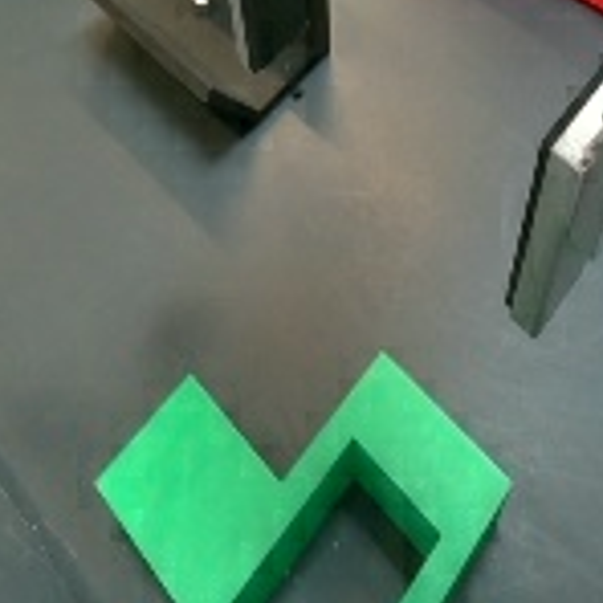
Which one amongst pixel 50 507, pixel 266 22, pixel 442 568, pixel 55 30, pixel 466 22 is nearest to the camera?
pixel 266 22

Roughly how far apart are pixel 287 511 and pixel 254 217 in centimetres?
12.9

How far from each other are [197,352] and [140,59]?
0.512ft

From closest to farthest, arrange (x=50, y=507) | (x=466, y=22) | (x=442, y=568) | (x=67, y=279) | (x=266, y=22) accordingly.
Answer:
1. (x=266, y=22)
2. (x=442, y=568)
3. (x=50, y=507)
4. (x=67, y=279)
5. (x=466, y=22)

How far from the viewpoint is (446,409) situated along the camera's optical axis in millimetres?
265

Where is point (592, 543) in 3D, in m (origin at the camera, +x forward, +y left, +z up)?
(0.236, -0.112, -0.070)

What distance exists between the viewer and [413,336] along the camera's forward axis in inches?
11.08

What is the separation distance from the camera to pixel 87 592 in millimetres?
248

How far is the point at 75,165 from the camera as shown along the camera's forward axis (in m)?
0.34

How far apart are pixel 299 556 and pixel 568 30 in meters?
0.27

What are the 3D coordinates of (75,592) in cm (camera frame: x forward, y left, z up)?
(24.8, 8.4, -8.2)

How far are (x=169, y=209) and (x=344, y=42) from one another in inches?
5.02

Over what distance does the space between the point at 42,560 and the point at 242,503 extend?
3.05 inches

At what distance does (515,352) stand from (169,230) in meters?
0.17

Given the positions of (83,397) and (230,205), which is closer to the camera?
(83,397)

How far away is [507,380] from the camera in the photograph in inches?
10.55

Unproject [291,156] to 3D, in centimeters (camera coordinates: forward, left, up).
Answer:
(33.2, 0.5, 5.7)

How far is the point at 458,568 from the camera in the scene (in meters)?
0.21

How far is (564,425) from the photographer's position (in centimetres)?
25.7

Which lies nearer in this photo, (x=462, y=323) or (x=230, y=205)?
(x=462, y=323)

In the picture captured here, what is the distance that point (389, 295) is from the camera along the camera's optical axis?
11.48 inches

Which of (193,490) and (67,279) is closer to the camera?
(193,490)

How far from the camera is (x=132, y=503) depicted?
0.752ft
